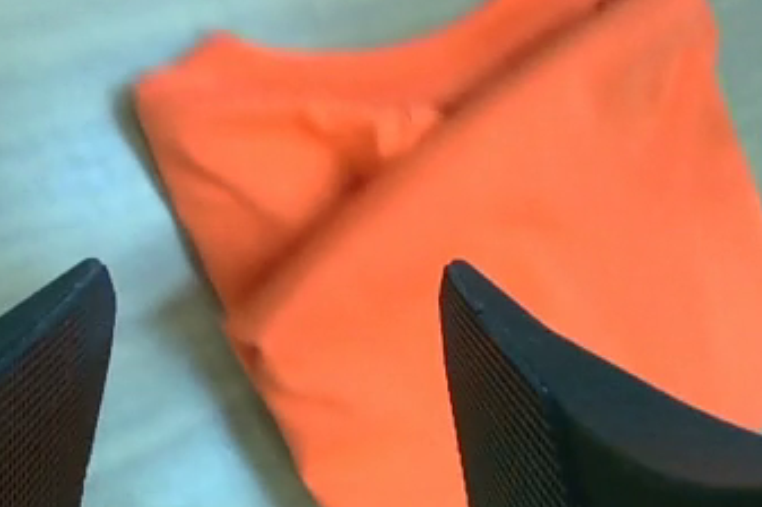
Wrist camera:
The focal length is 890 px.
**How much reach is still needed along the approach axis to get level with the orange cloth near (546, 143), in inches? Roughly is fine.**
4 in

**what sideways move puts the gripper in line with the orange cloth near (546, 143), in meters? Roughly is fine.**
Right 0.08 m

